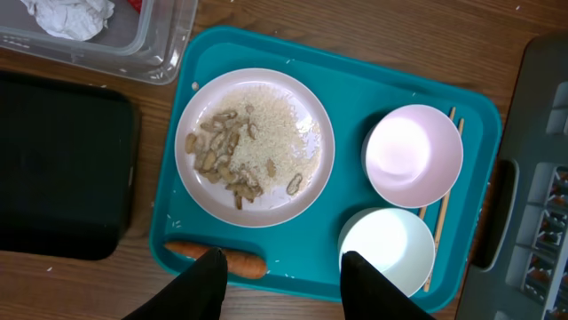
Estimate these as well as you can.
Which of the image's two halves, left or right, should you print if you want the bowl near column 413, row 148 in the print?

Right

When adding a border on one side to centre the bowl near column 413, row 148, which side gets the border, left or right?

Right

